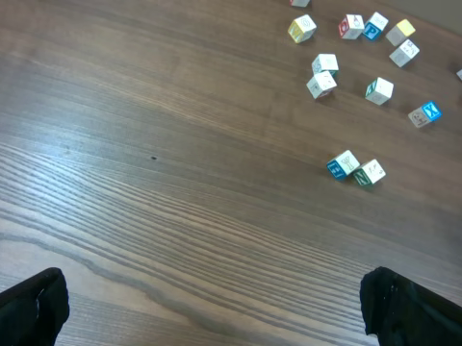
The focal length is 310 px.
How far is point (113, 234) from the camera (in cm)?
40.7
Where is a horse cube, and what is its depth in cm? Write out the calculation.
Location: (350, 25)
Endpoints: (339, 26), (364, 26)
Size in the image = 364 − 339 = 25 px
True size ≈ 4.2 cm
Depth = focal length × true size ÷ size in the image = 310 × 4.2 ÷ 25 = 52.1 cm
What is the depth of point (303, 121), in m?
0.505
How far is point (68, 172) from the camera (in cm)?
41.8
